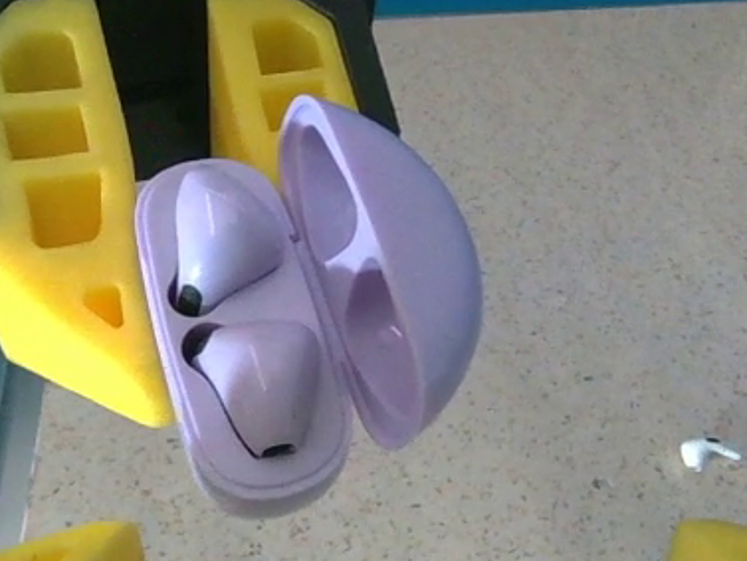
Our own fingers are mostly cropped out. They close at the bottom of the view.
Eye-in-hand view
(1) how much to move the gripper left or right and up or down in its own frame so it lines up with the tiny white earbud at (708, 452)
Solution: Shift 15.9 cm to the right and 18.6 cm down.
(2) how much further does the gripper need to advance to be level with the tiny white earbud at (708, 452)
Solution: 24.6 cm ahead.
